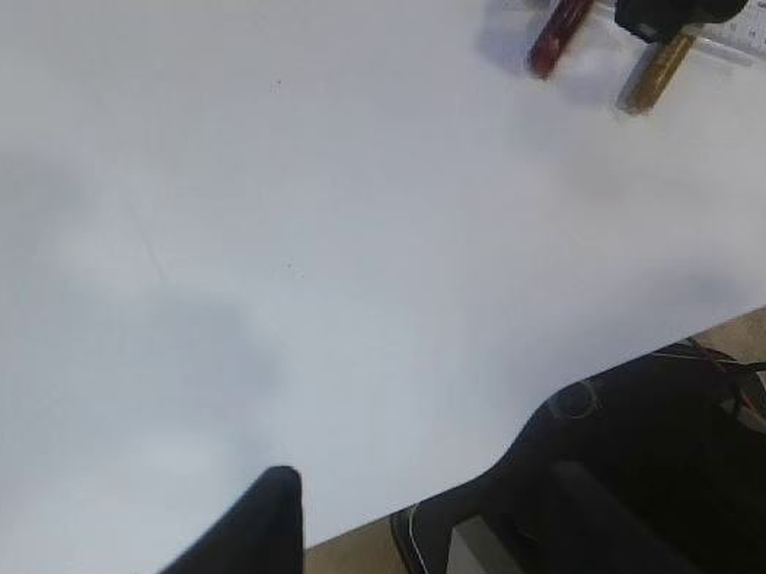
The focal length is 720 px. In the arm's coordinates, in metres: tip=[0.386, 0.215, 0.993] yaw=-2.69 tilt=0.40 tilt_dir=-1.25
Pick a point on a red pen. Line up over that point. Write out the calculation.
Red pen: at (558, 31)
Spot straight below the gripper: (391, 405)
Error right in the picture ≈ 0.080 m
Error up in the picture ≈ 0.183 m
Picture right, in the arm's axes = (cos(yaw), sin(yaw)) = (cos(-2.69), sin(-2.69)) = (-0.900, -0.436)
Picture up, in the arm's axes = (-sin(yaw), cos(yaw)) = (0.436, -0.900)
Move = error right × picture right + error up × picture up = 0.080 × (-0.900, -0.436) + 0.183 × (0.436, -0.900) = (0.008, -0.200) m
Target = tip + move = (0.386, 0.215) + (0.008, -0.200) = (0.394, 0.015) m
Distance to move = √(0.008² + (-0.200)²) = 0.200 m
Lined up before the move (within 0.02 m)? 0.200 ≥ 0.02, so no
